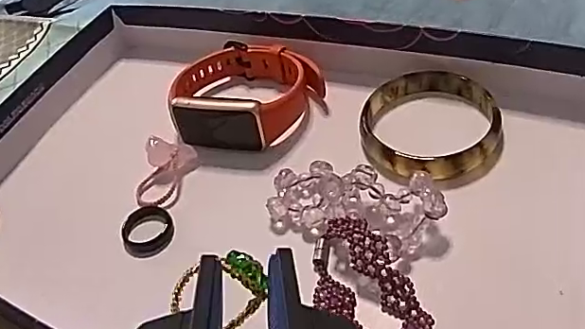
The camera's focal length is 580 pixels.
Any idea how wide the orange watch at column 213, row 121 is? Give it in inches. -> Roughly 2.7 in
Tell me the distance from the viewpoint to the tray at column 544, row 279. Give it in inches. -> Roughly 6.9 in
camera to the orange watch at column 213, row 121 distance pls
Give it in inches. -> Roughly 10.0 in
